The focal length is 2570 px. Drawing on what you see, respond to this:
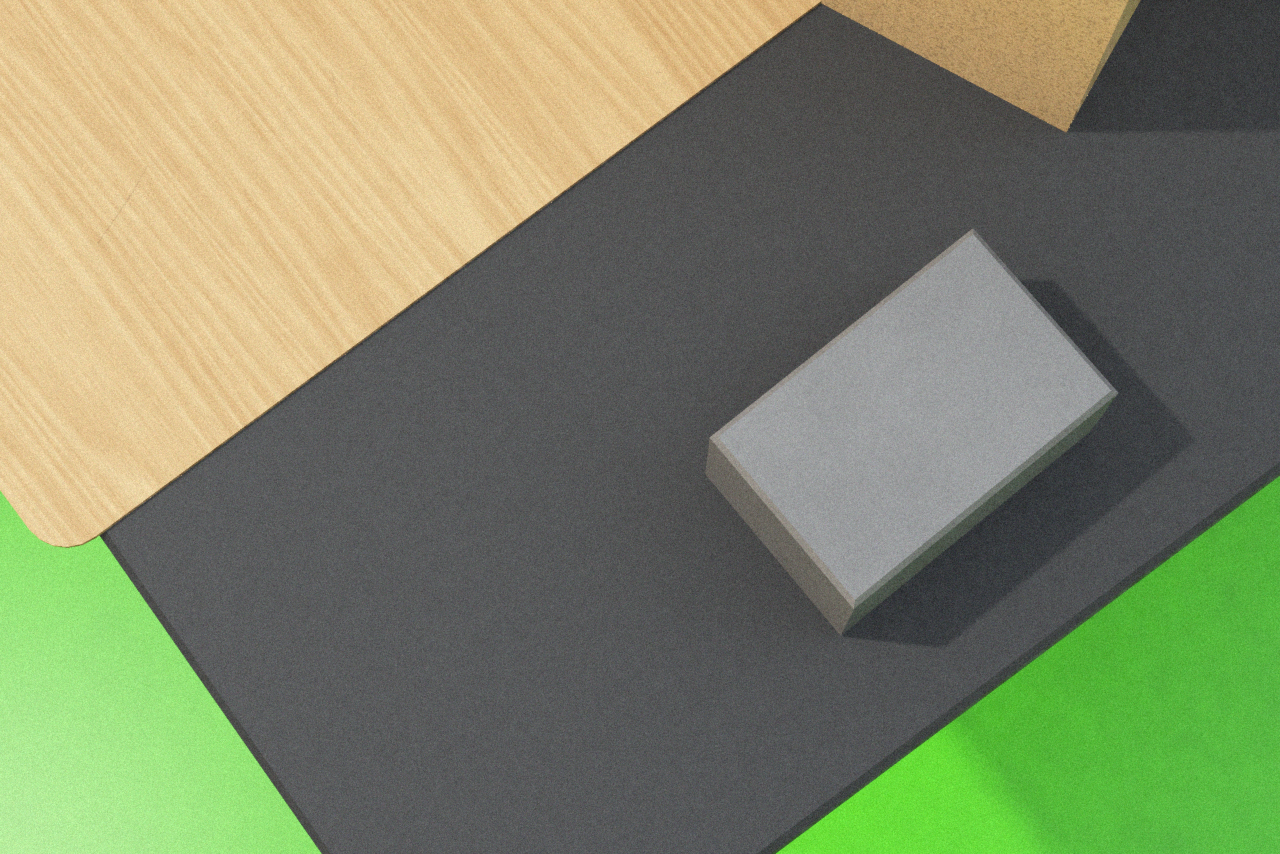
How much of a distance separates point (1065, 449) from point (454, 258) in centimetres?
15.5

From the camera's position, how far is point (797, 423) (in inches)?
22.77

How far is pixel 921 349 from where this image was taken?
582 millimetres

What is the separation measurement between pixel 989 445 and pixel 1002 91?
106mm

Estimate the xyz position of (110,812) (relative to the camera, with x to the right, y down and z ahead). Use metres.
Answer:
(-0.280, 0.204, 1.356)

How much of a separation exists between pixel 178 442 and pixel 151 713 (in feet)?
2.558

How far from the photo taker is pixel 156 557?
61.3 cm

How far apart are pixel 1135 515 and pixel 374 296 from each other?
0.191m

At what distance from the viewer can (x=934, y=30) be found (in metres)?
0.625

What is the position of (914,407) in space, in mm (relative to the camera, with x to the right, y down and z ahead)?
(62, -4, 579)

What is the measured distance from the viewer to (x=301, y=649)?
23.92 inches

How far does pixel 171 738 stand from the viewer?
4.479 ft

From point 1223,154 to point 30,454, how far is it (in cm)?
30.1

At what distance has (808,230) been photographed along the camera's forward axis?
2.073 ft

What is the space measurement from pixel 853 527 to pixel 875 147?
113 millimetres

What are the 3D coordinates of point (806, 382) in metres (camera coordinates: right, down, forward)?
(0.038, -0.010, 0.581)

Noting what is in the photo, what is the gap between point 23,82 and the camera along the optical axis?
2.097 feet

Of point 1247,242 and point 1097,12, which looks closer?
point 1097,12

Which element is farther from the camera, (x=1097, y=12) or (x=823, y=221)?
(x=823, y=221)

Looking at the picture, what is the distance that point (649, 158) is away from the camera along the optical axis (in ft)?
2.087
